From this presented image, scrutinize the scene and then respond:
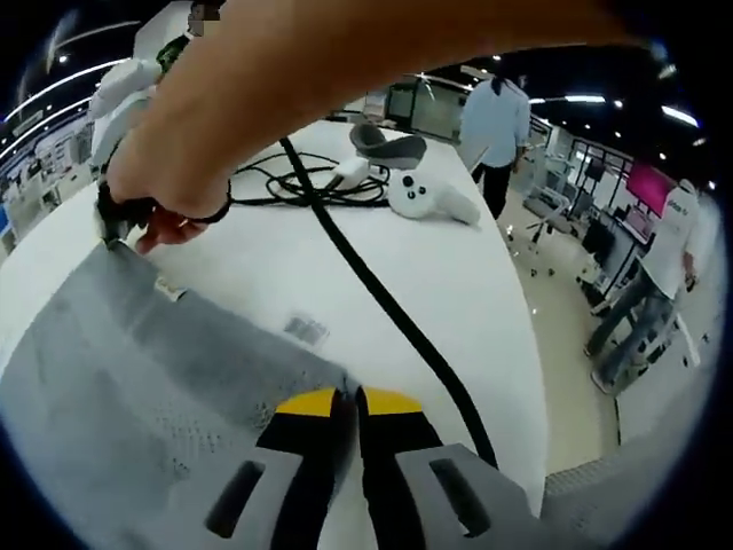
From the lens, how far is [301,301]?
0.575ft

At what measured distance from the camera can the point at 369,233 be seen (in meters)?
0.262

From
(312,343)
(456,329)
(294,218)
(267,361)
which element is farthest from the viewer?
(294,218)

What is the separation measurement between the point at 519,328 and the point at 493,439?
0.112 meters

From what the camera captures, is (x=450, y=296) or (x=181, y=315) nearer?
(x=181, y=315)

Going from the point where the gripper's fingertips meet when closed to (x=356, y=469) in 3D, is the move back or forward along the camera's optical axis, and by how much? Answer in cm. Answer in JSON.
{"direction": "back", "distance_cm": 3.0}

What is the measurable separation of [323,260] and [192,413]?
16.2 centimetres

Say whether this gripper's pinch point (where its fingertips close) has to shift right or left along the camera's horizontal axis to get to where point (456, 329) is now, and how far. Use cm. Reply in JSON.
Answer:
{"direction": "right", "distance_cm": 7.8}

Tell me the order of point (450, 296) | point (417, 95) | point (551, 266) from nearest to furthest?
1. point (450, 296)
2. point (551, 266)
3. point (417, 95)

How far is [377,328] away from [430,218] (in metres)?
0.210

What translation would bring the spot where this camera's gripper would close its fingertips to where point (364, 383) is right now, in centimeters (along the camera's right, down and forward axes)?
(0.6, 1.1, 1.0)

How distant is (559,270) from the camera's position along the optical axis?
6.438 ft

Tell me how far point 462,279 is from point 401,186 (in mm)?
148

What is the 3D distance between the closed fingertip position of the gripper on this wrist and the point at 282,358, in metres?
0.044

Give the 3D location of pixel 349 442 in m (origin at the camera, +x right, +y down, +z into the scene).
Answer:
(-0.005, 0.082, 0.102)

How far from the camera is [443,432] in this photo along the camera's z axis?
11.4 cm

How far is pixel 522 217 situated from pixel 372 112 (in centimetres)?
469.2

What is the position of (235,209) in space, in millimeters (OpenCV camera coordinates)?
(-157, -89, 271)

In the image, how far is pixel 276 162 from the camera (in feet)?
1.430

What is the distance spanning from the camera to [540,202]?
5.794 ft

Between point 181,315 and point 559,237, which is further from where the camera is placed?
point 559,237

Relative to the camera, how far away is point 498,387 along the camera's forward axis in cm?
13.8

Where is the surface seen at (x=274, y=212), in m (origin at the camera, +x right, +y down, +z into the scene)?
(-0.102, -0.080, 0.273)

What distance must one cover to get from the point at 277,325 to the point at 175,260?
0.135m

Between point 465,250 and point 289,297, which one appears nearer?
point 289,297

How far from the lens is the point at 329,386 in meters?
0.124

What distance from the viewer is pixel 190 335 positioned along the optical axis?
13.1 cm
